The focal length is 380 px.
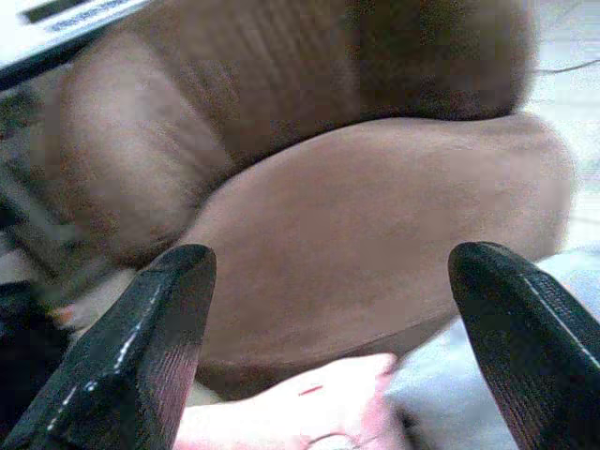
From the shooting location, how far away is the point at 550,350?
6.4 cm

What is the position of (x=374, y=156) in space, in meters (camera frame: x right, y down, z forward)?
(0.125, -0.121, 0.662)

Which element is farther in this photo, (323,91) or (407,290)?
(323,91)

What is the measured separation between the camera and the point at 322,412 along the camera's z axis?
40.5cm

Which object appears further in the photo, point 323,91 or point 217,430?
point 323,91

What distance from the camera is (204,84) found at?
76.4 centimetres

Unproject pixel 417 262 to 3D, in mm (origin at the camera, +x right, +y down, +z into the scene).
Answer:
(142, 46, 474)

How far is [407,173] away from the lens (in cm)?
58.8

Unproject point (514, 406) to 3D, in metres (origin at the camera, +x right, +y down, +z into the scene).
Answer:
(0.041, 0.035, 0.075)

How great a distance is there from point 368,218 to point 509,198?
19.1 centimetres

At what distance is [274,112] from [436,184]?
40.8cm

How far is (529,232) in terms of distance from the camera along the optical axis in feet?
1.610

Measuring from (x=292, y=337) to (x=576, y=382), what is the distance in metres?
0.425

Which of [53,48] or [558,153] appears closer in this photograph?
[558,153]

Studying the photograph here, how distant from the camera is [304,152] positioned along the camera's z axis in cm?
79.3

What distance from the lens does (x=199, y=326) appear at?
9.0cm

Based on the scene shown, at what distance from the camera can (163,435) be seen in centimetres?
7.0

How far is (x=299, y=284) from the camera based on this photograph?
1.629 ft

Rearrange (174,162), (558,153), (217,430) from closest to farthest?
1. (217,430)
2. (558,153)
3. (174,162)

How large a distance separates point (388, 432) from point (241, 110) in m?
0.640

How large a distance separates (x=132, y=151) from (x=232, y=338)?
14.68 inches

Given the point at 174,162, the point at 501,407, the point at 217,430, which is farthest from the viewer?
the point at 174,162

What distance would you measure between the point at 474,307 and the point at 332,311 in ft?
1.253
